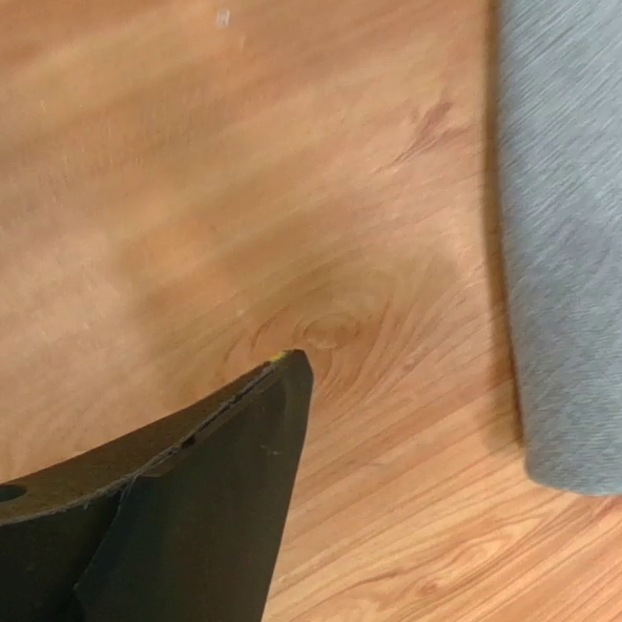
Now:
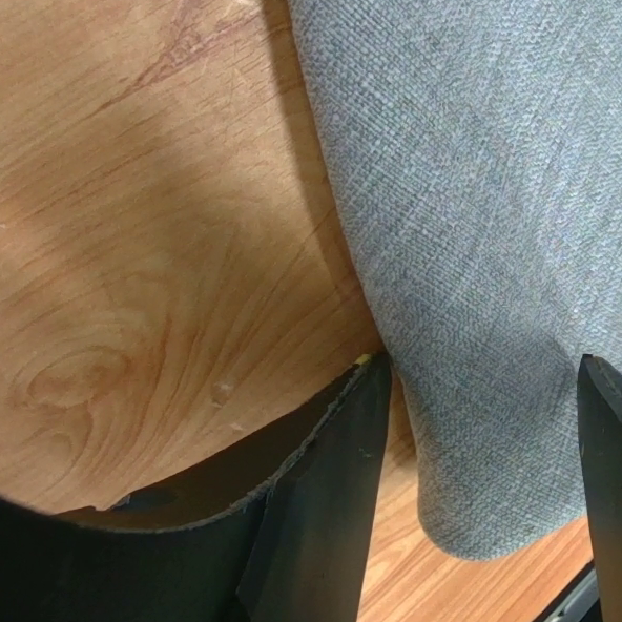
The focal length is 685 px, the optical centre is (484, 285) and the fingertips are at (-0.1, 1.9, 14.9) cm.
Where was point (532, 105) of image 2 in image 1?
out of view
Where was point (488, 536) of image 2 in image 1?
[594, 473]
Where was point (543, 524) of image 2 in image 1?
out of view
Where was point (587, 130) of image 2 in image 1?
out of view
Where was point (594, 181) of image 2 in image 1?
out of view
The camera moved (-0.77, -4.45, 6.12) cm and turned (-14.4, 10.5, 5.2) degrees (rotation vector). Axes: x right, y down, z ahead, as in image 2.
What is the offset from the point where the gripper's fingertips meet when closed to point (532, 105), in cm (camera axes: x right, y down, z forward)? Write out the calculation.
Match in image 1: out of view, so can't triangulate
Estimated depth ≈ 14.2 cm
Right of the camera = (x − centre x) × depth / focal length = (532 − 484) × 14.2 / 685 = 1.0 cm
Down from the camera = (y − centre y) × depth / focal length = (105 − 285) × 14.2 / 685 = -3.7 cm
Offset = (right, down, depth) − fingertips = (1.0, -3.7, 14.2) − (-0.1, 1.9, 14.9) = (1.1, -5.6, -0.7) cm
Would closing now pinch that exact spot? no
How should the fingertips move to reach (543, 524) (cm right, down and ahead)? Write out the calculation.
Match in image 1: out of view, so can't triangulate
Estimated depth ≈ 15.0 cm
Right of the camera = (x − centre x) × depth / focal length = (543 − 484) × 15.0 / 685 = 1.3 cm
Down from the camera = (y − centre y) × depth / focal length = (524 − 285) × 15.0 / 685 = 5.2 cm
Offset = (right, down, depth) − fingertips = (1.3, 5.2, 15.0) − (-0.1, 1.9, 14.9) = (1.4, 3.3, 0.1) cm
Would closing now pinch that exact spot? no
